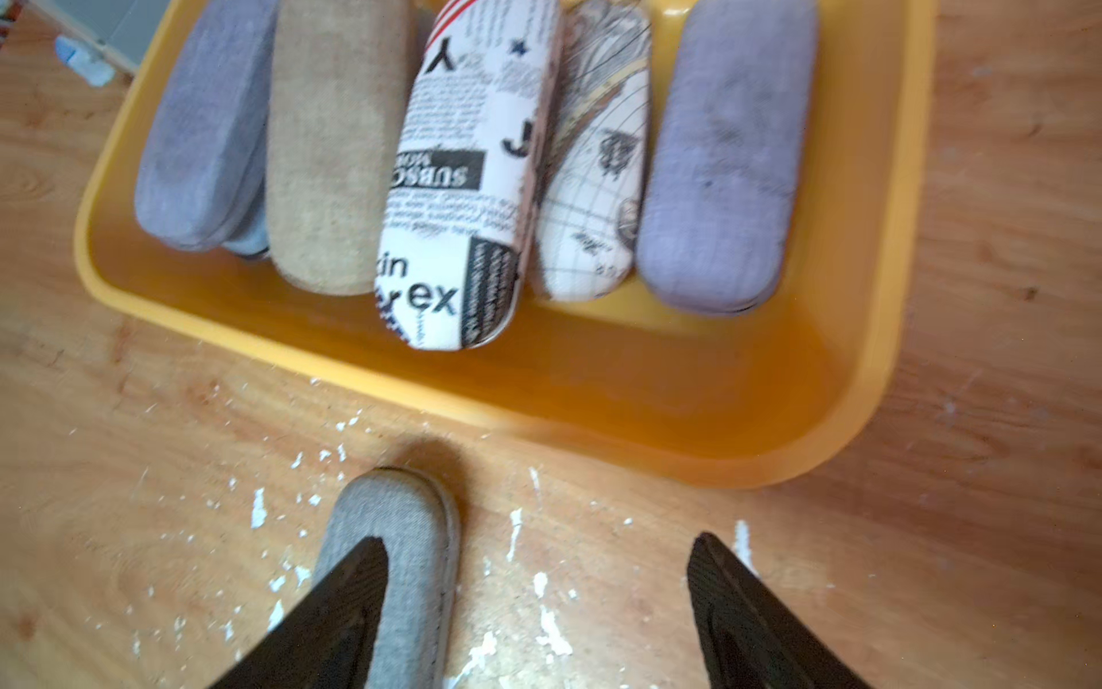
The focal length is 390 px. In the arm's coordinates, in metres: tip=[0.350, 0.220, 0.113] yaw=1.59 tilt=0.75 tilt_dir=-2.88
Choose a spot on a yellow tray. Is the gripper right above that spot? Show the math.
Yellow tray: pixel (671, 367)
Going straight down, the gripper lands at: (587, 504)
Offset right in the image ~ 0.043 m
Offset up in the image ~ 0.061 m
Image right, in the arm's axes = (cos(yaw), sin(yaw)) = (cos(1.59), sin(1.59)) = (-0.019, 1.000)
Image up, in the arm's axes = (-sin(yaw), cos(yaw)) = (-1.000, -0.019)
Move = offset right * image right + offset up * image up = 0.043 * (-0.019, 1.000) + 0.061 * (-1.000, -0.019) = (-0.062, 0.042) m
New position = tip + move = (0.350, 0.220) + (-0.062, 0.042) = (0.288, 0.262) m
Length of the move = sqrt((-0.062)**2 + 0.042**2) = 0.075 m
Lined up (within 0.02 m)? 0.075 >= 0.02, so no
